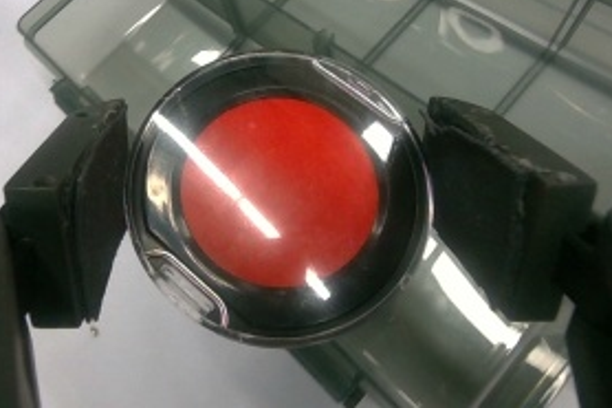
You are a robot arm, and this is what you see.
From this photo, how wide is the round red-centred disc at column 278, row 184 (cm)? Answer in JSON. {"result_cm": 3.4}
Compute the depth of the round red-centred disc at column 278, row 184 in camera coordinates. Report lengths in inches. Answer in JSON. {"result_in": 3.3}
